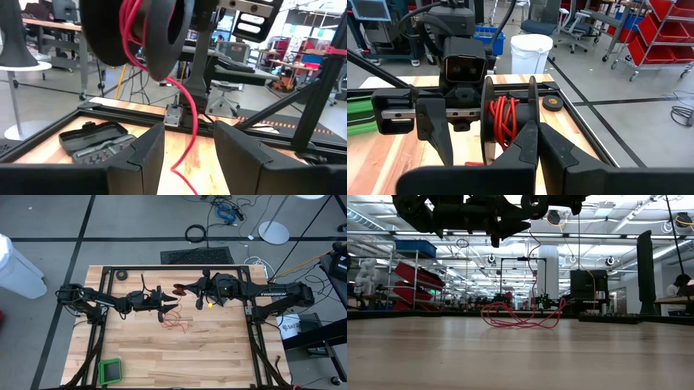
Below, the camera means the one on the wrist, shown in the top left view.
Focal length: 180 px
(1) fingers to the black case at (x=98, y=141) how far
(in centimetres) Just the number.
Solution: 40.4
